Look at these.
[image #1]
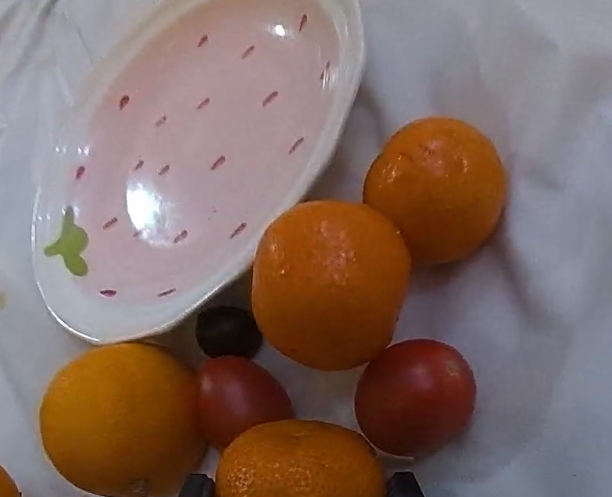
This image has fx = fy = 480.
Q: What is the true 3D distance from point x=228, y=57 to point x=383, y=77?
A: 9.8 cm.
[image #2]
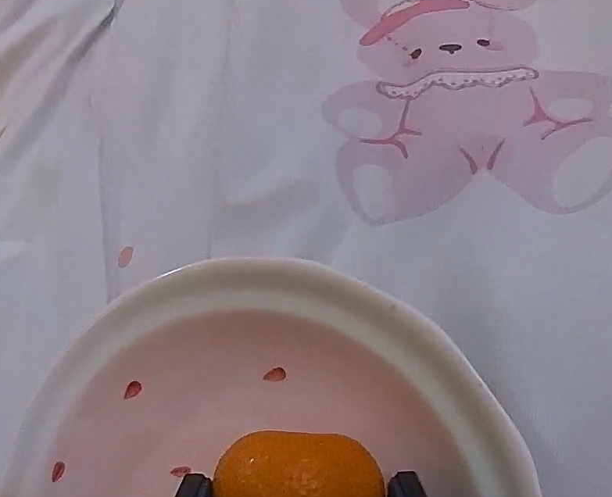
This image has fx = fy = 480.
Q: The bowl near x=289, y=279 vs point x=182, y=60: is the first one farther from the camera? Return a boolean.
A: False
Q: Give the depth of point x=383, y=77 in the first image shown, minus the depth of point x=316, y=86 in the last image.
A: -2.6 cm.
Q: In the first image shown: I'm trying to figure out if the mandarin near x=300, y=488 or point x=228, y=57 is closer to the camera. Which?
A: The mandarin near x=300, y=488.
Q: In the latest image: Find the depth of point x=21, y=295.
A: 20.9 cm.
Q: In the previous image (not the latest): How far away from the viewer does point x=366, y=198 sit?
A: 13.6 cm.
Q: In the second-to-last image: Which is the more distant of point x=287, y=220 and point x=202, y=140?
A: Point x=202, y=140.
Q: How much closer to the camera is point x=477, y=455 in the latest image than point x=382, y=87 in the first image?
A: 6.9 cm.
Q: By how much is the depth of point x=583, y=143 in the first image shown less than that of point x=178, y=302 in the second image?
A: 4.0 cm.
